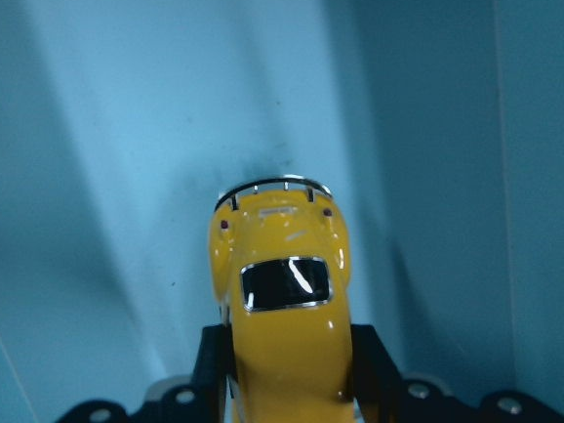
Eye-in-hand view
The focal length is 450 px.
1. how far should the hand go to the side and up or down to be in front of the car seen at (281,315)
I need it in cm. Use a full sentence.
Depth aside, aligning with the car seen at (281,315) needs a move of 0.3 centimeters to the left and 2.3 centimeters up.
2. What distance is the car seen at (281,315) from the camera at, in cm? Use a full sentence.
The distance from the camera to the car seen at (281,315) is 13.4 centimeters.
